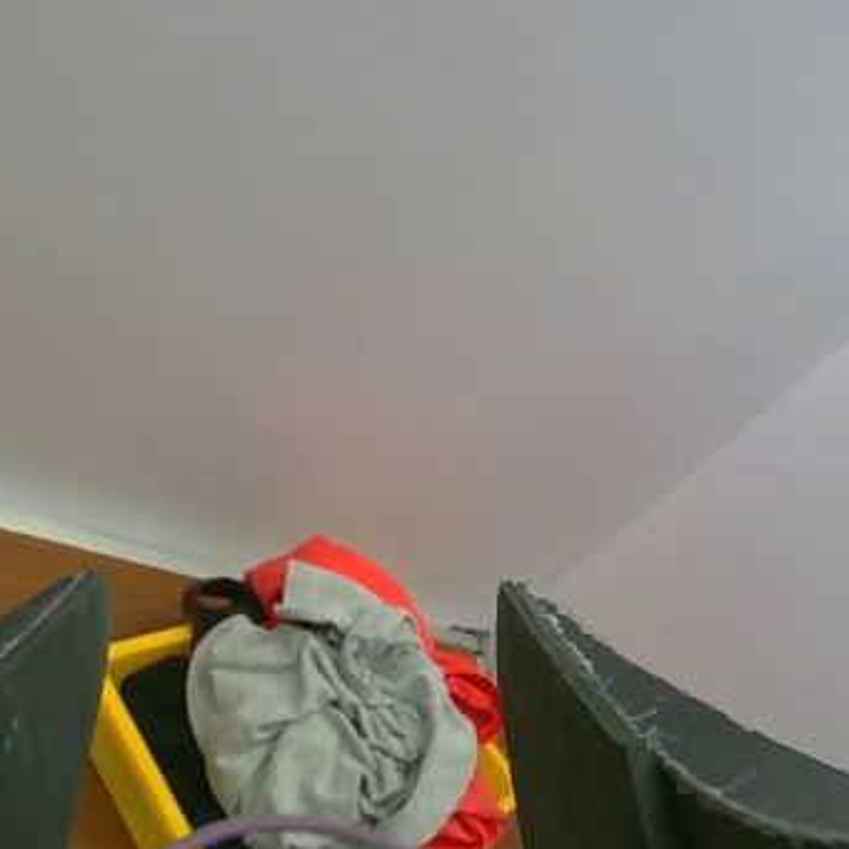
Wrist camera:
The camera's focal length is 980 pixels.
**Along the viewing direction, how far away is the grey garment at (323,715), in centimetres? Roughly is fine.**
About 66 cm.

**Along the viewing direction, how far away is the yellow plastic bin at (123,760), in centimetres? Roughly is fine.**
About 65 cm.

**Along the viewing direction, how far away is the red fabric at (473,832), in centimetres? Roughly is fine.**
About 75 cm.

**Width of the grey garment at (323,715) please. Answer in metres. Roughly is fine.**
It's about 0.20 m across.

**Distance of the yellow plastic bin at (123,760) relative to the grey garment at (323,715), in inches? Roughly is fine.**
approx 5 in

